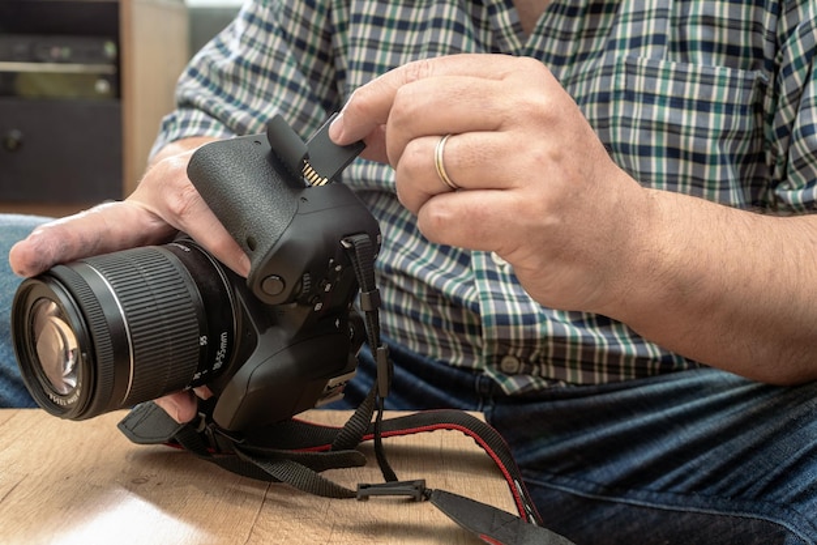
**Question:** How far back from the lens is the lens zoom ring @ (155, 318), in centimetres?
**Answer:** approximately 65.7cm

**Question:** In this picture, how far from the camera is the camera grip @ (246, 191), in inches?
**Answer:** approximately 26.2in

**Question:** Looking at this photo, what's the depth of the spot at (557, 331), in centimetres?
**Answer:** approximately 83.5cm

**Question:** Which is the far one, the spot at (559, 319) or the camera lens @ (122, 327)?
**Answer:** the spot at (559, 319)

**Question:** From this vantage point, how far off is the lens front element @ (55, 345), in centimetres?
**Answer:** approximately 67.1cm

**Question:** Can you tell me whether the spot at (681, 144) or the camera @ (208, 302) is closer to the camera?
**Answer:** the camera @ (208, 302)

